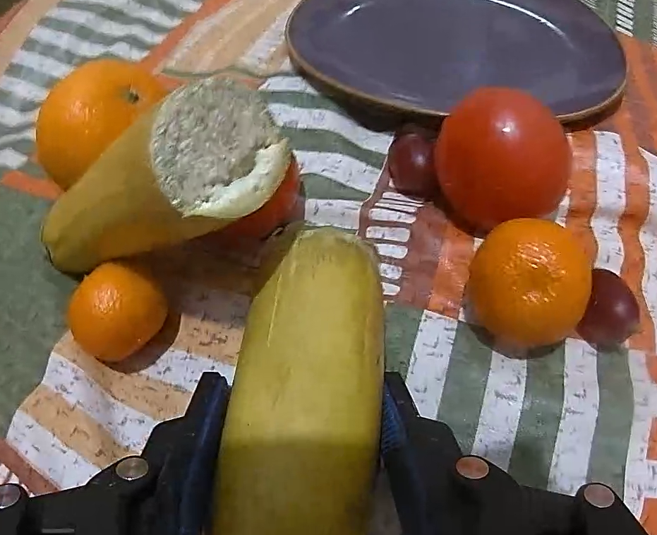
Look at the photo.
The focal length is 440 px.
* **the point at x=556, y=5 z-depth (cm):** 21
* **the purple plate at pixel x=458, y=32 z distance from camera (cm):** 21
* **the point at x=352, y=102 distance to camera (cm):** 18
* **nearest pick (the red tomato at pixel x=503, y=157, the point at x=238, y=114):** point at x=238, y=114
* **the point at x=7, y=404 depth value (cm):** 12
* **the point at x=29, y=104 depth (from camera) (cm):** 25
* **the point at x=592, y=30 camera depth (cm):** 19
